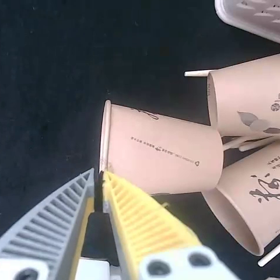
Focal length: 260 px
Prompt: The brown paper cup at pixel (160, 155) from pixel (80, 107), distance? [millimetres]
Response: about 94 millimetres

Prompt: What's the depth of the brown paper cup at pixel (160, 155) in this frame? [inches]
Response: about 6.6 inches

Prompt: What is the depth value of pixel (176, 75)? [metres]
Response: about 0.232 metres

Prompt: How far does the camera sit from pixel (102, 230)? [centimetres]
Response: about 25.0 centimetres

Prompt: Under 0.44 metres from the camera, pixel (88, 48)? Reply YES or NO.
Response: YES

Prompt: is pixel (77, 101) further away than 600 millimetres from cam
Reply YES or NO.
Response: NO

